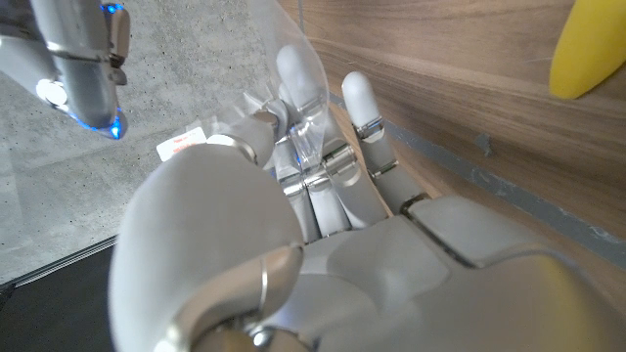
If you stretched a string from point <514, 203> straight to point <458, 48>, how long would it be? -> ~135 mm
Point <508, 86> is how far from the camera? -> ~169 mm
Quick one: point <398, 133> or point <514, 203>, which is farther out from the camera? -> point <398, 133>
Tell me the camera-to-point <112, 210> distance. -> ~709 mm
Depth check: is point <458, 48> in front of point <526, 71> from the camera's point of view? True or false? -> false
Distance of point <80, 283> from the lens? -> ~554 mm
